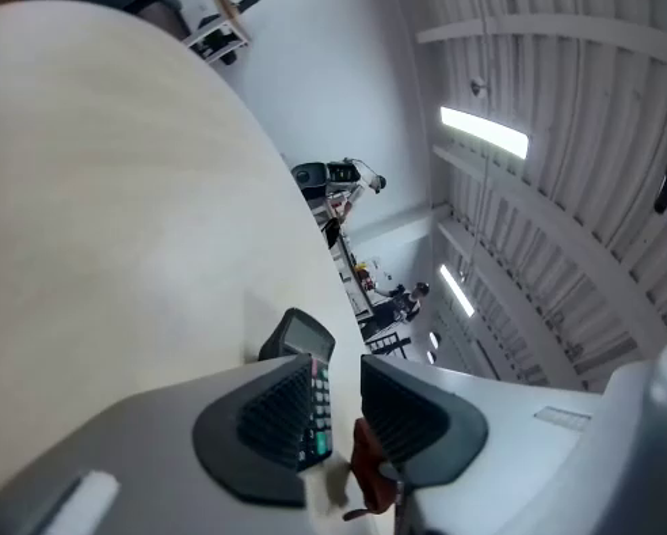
The nearer to the camera, of the calculator at (301,345) and the surface at (487,167), is the calculator at (301,345).
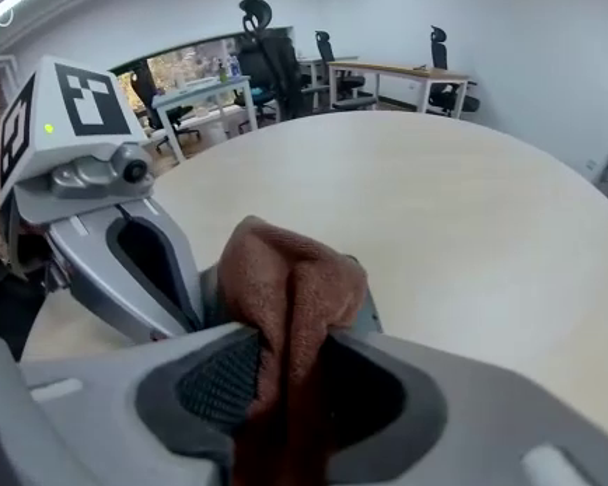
The nearer to the camera, of the surface at (128,66) and the cloth at (293,276), is the cloth at (293,276).
